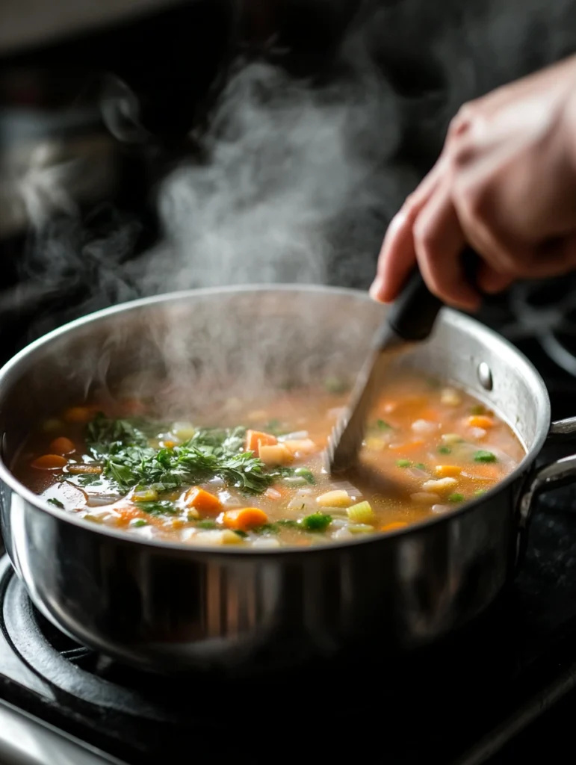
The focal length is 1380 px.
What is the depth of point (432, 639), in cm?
56.9
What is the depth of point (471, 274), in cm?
56.4
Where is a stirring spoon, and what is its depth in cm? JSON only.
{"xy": [378, 361], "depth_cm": 64.5}
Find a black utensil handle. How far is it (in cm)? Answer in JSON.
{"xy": [422, 304], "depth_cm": 60.6}
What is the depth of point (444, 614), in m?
0.57
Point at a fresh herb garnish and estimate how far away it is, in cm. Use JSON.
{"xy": [178, 458], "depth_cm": 69.0}
